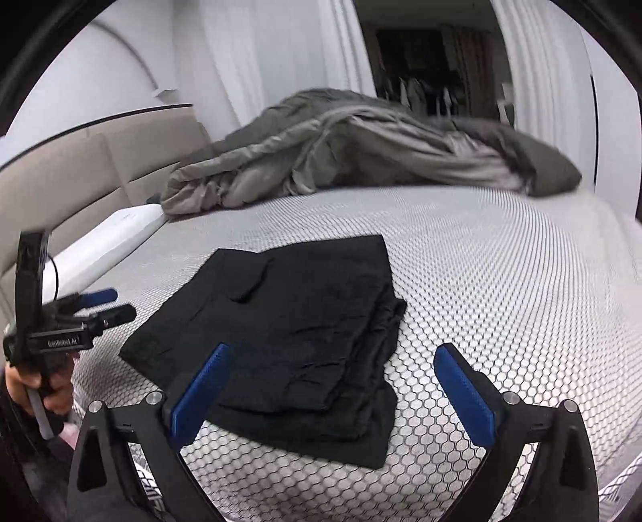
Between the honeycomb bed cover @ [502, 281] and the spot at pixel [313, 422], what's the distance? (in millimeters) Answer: 259 millimeters
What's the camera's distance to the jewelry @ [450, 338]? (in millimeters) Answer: This photo doesn't show any jewelry.
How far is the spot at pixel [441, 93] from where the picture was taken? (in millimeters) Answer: 2446 millimeters
